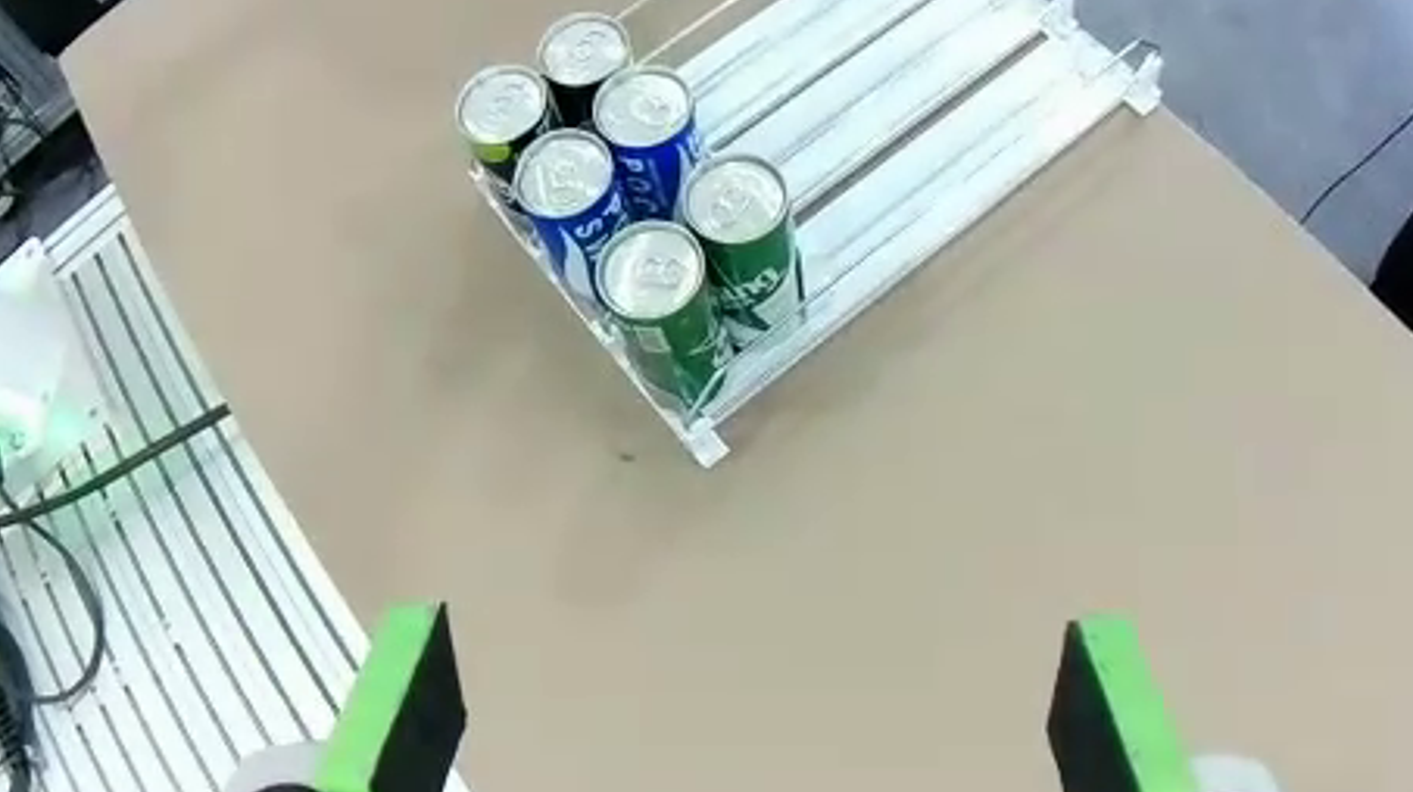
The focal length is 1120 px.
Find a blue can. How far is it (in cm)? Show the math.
Position in the image: (569, 188)
Endpoints: (537, 231), (623, 203)
Apparent size = sqrt((623 - 537)^2 + (231 - 203)^2) = 90 px
True size: about 4.6 cm
Depth = focal length * true size / apparent size = 1120 * 4.6 / 90 = 57.2 cm
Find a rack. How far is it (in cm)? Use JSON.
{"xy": [909, 79], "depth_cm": 71.6}
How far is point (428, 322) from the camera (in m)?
0.691
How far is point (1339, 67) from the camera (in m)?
1.715
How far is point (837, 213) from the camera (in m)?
0.681
